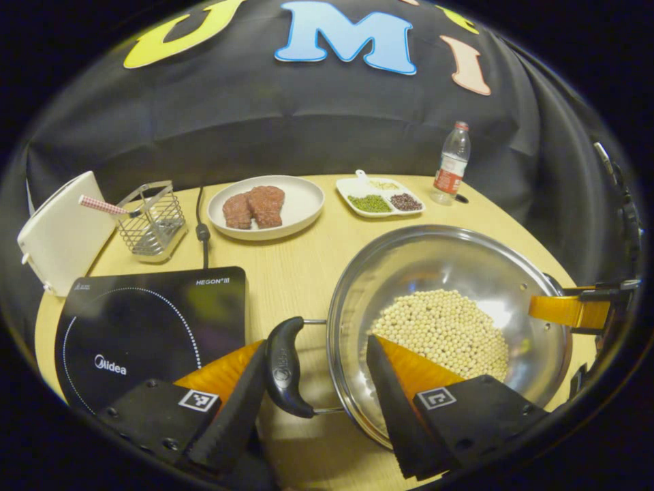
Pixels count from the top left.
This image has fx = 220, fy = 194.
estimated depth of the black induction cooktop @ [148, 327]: 13.8 centimeters
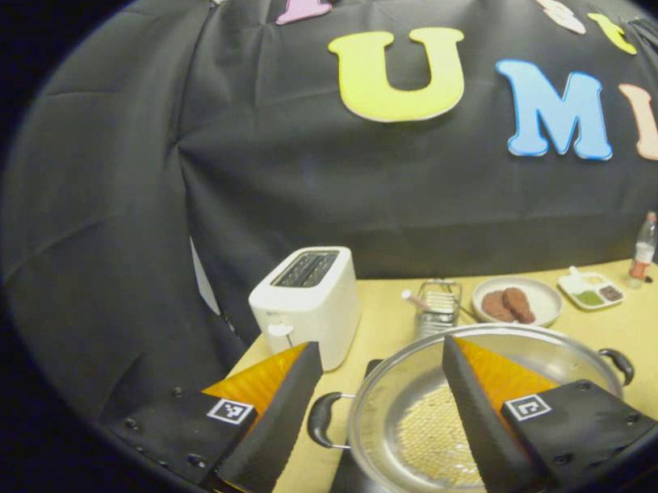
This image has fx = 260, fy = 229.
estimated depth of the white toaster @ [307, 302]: 36.1 centimeters
